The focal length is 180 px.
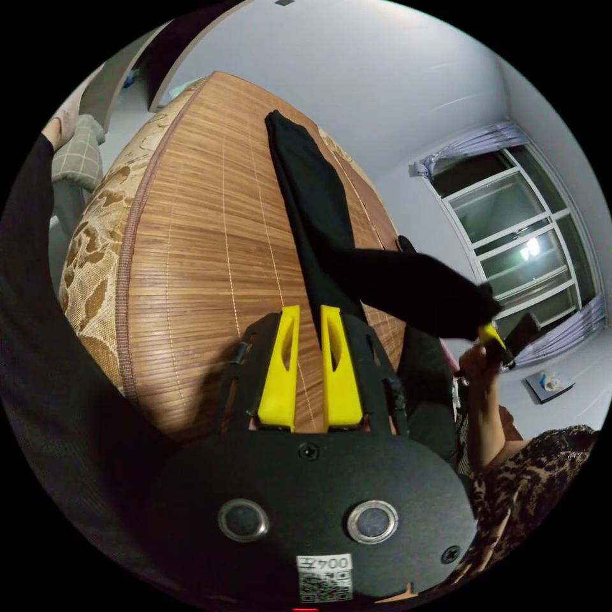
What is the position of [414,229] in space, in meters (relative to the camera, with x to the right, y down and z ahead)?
(1.556, -1.219, 2.240)

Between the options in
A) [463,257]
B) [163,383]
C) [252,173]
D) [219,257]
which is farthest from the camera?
[463,257]

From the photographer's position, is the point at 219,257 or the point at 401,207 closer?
the point at 219,257

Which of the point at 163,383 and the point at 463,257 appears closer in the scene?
the point at 163,383

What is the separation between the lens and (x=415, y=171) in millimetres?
2112

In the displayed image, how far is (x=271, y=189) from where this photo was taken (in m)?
0.352

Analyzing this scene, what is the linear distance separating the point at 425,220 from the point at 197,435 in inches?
121.56

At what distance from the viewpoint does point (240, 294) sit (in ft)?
0.747

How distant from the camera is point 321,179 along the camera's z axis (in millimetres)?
491

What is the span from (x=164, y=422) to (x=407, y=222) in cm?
308.3

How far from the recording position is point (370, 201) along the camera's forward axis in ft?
3.734

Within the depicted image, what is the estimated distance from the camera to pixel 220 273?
213mm

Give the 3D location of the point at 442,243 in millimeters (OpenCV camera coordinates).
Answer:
(1868, -962, 2024)

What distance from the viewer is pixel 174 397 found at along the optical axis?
13.4cm

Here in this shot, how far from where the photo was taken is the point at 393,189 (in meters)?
2.372

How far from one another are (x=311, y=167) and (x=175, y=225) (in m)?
0.494

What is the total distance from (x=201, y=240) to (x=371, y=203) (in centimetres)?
130.7

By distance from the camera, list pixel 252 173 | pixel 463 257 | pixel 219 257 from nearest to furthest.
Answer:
pixel 219 257, pixel 252 173, pixel 463 257

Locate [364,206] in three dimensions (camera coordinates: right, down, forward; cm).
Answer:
(32.6, -62.1, 92.8)

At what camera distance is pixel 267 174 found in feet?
1.180

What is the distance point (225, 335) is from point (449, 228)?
2.984m

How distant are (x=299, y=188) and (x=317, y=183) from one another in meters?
0.124
